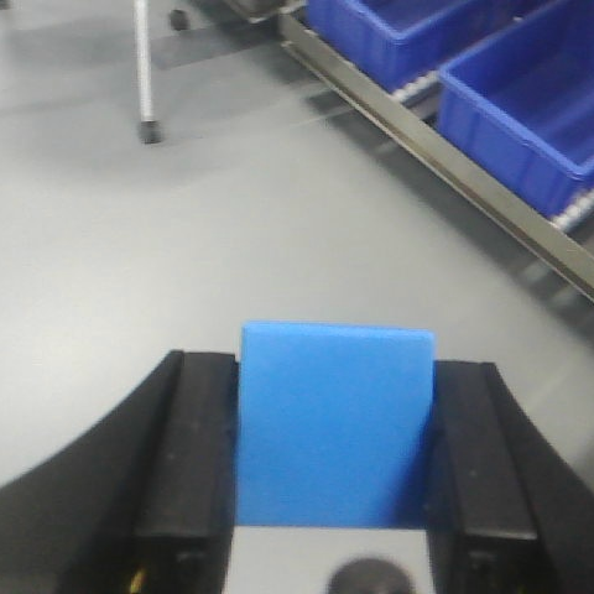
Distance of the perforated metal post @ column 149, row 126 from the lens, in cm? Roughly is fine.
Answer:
147 centimeters
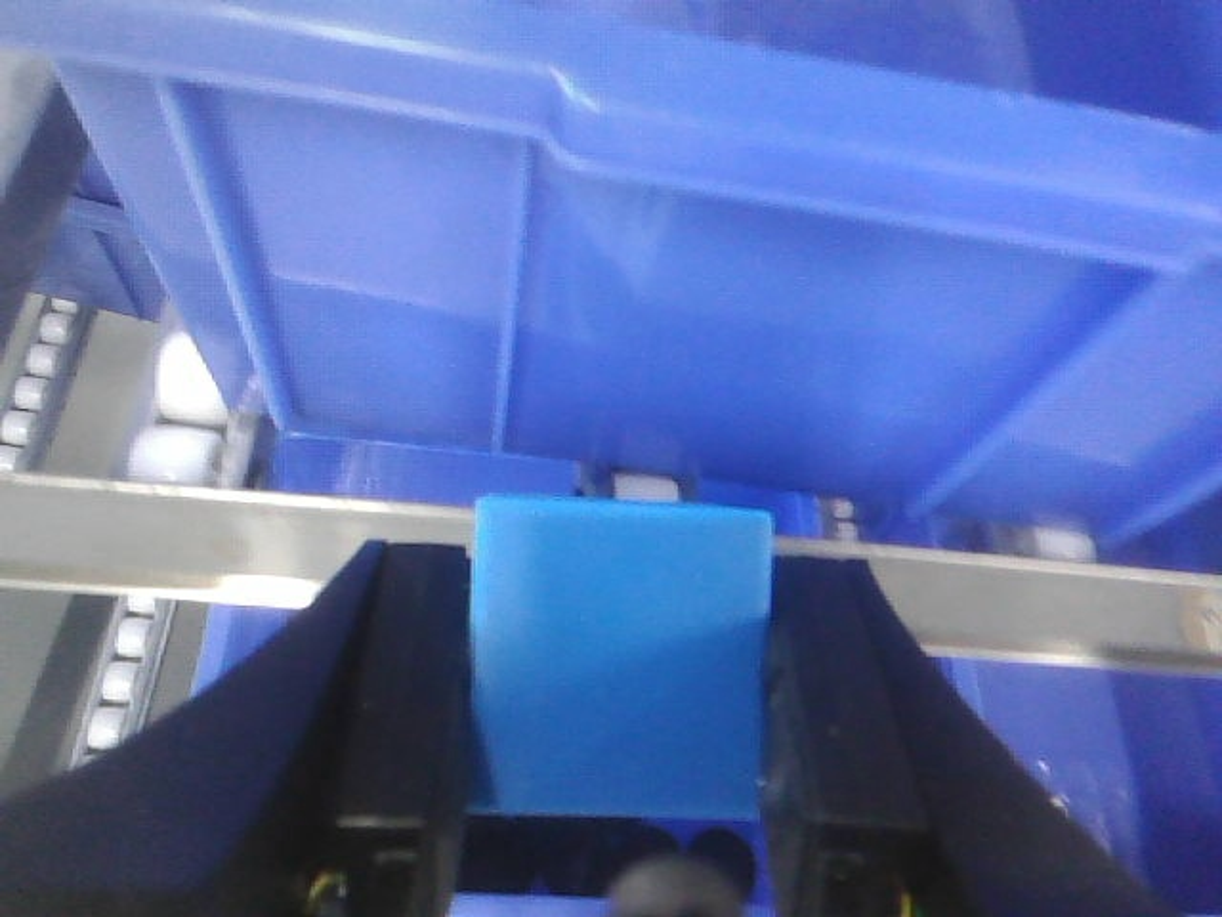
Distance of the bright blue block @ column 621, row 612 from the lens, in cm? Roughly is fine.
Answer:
10 centimeters
